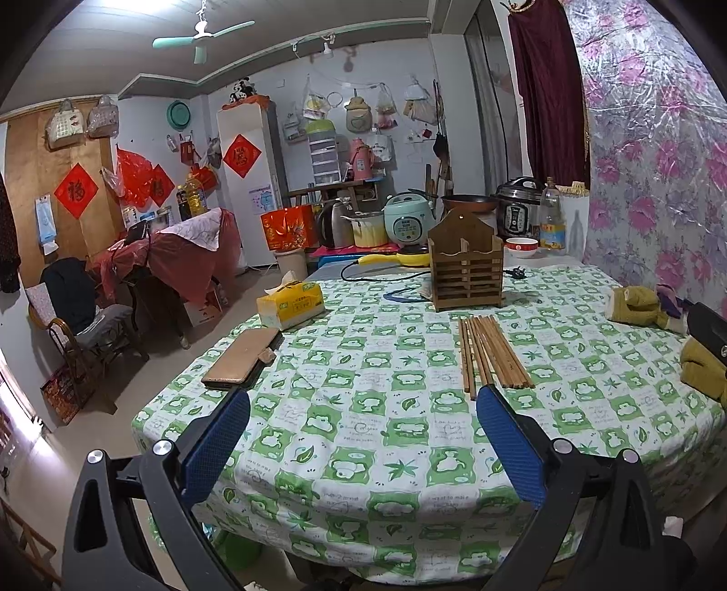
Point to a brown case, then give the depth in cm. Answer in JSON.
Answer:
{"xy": [241, 359], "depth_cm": 41.1}

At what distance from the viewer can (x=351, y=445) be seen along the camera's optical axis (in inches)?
10.26

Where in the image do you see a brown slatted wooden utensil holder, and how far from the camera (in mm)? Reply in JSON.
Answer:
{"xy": [466, 271], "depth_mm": 515}

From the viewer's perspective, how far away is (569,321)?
417mm

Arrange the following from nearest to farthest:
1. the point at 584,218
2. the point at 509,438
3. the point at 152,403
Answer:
1. the point at 509,438
2. the point at 152,403
3. the point at 584,218

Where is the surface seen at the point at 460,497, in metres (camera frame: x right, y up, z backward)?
(0.080, -0.157, -0.187)

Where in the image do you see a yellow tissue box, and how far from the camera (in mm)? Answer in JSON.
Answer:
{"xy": [291, 307], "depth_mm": 541}

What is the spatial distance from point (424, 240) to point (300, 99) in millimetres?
2247

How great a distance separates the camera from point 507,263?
2.725 ft

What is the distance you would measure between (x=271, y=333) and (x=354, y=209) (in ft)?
6.22

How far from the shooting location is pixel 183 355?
1488mm

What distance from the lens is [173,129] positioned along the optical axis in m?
1.96

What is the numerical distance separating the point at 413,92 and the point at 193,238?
7.319ft

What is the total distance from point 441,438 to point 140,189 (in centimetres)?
274.0

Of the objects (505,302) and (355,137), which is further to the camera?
(355,137)

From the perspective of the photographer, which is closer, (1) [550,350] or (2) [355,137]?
(1) [550,350]

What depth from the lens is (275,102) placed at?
216.7cm

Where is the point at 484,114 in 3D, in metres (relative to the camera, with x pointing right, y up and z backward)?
(1.071, 1.755, -1.886)

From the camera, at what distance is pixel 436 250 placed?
505mm

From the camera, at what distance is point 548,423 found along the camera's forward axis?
0.779 feet
